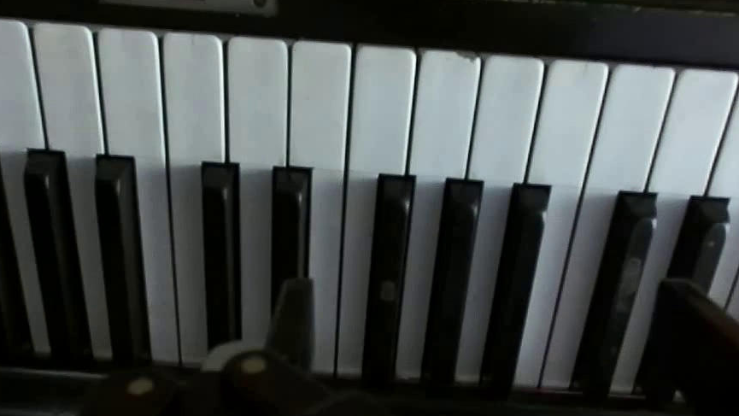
[request] Distance of pixel (x=482, y=294) from the lens in centimeters?
[reply] 26.0
[request] need distance pixel (x=138, y=183) to the black-and-white keyboard at pixel (x=319, y=109)
Give it in centimeters.
[reply] 7.8
[request] In terms of distance to the camera, which is greater: pixel (x=392, y=99) or pixel (x=397, y=353)?
[reply] pixel (x=397, y=353)
